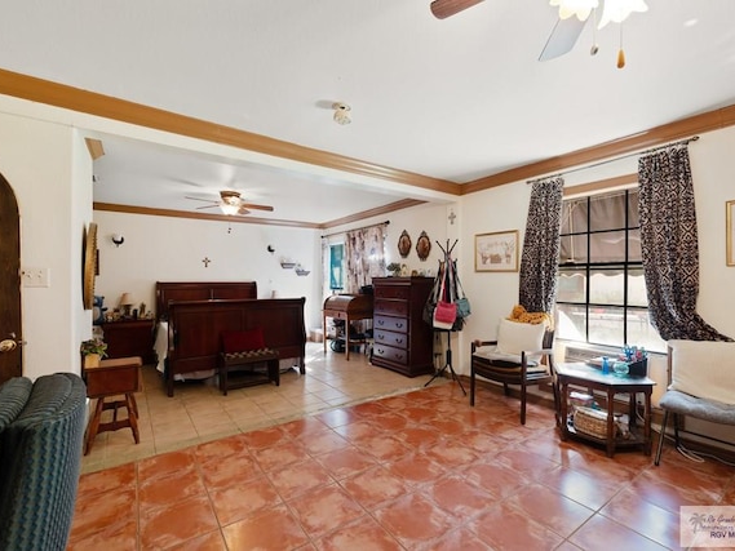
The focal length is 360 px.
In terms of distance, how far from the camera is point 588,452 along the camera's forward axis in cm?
268

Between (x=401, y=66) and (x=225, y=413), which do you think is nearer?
(x=401, y=66)

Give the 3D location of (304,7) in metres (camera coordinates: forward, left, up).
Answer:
(1.63, 0.29, 1.23)

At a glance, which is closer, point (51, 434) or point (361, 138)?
point (51, 434)

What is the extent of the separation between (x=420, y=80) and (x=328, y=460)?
2.62 m

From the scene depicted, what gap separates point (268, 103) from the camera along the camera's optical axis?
2497mm

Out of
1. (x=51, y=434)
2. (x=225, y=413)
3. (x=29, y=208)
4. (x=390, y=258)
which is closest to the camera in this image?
(x=51, y=434)

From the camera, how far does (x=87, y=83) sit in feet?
7.21

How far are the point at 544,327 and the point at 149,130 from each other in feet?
12.4

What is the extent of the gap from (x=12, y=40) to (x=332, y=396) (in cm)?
354

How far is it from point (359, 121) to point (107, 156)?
8.48ft

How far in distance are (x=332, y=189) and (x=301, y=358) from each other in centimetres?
229

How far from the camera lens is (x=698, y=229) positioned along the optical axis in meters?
2.77

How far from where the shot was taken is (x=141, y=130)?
251 centimetres

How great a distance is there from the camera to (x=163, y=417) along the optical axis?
328 cm

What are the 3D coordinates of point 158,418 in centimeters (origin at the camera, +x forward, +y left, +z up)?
(324, 192, -132)

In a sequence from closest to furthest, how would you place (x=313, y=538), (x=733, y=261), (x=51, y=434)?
(x=51, y=434), (x=313, y=538), (x=733, y=261)

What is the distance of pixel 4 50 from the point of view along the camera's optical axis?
6.20 feet

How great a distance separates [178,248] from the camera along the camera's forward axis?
6189 mm

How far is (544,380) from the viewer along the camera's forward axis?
3.33m

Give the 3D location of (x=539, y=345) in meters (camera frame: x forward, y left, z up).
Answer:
(3.50, -1.68, -0.68)

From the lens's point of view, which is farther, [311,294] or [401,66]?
[311,294]

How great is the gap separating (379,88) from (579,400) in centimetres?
301
